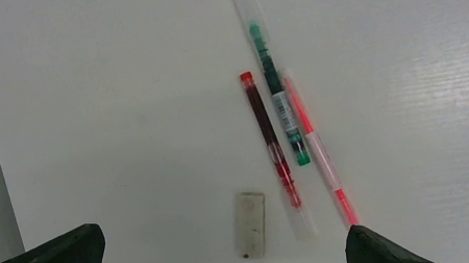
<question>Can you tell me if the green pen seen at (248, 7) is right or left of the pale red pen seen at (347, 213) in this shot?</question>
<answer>left</answer>
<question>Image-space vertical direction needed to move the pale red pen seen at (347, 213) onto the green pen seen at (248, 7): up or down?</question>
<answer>up</answer>
